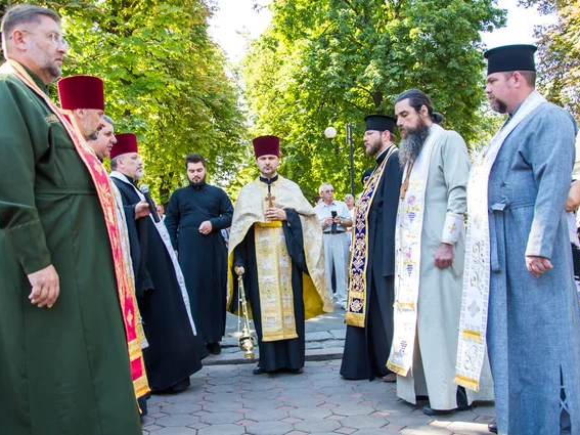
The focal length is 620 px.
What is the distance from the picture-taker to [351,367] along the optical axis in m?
5.77

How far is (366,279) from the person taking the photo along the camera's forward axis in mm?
5710

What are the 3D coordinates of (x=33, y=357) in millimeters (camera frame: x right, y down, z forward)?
(-1101, 601, 2638)

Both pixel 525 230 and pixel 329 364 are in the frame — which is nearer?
pixel 525 230

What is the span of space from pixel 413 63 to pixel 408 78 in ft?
2.40

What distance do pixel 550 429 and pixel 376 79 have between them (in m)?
18.7

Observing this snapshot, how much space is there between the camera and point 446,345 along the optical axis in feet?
14.9

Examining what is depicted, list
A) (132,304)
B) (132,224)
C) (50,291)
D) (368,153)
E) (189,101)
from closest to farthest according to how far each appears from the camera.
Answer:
(50,291) < (132,304) < (132,224) < (368,153) < (189,101)

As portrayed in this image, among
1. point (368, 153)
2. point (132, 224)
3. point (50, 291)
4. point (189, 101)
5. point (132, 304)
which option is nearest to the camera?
point (50, 291)

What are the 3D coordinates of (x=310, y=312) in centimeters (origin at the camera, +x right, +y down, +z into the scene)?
(22, 103, 666)

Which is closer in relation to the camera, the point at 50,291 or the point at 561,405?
the point at 50,291

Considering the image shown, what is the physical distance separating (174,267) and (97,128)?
1.97 m

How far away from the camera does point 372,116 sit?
5.89 m

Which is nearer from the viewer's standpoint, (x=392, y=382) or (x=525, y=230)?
(x=525, y=230)

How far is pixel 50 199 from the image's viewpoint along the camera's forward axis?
2787mm

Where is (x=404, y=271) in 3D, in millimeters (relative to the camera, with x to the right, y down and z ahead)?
(889, 421, 4789)

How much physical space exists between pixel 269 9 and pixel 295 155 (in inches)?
269

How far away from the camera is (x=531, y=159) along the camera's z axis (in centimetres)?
348

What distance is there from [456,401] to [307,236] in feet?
8.46

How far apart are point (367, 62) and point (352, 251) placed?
58.4 ft

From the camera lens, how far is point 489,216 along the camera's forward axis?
12.1 feet

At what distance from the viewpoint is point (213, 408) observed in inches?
199

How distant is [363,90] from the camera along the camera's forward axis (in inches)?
910
